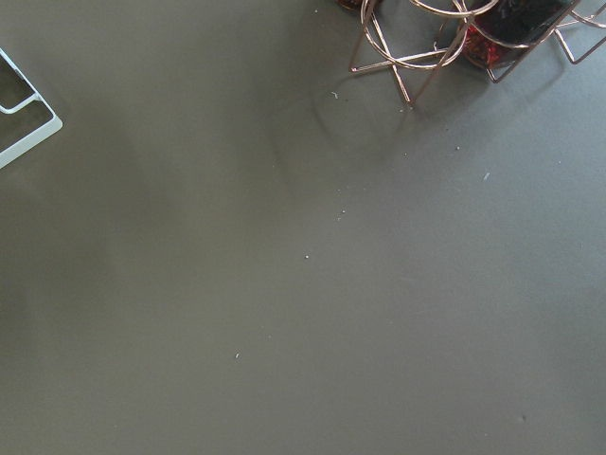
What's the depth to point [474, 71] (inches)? 16.5 inches
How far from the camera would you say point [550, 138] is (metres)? 0.411 metres
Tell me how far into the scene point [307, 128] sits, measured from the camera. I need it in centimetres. 38.2 centimetres
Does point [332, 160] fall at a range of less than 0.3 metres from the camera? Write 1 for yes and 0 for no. 0
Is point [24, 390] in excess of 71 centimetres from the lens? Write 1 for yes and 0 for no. 0
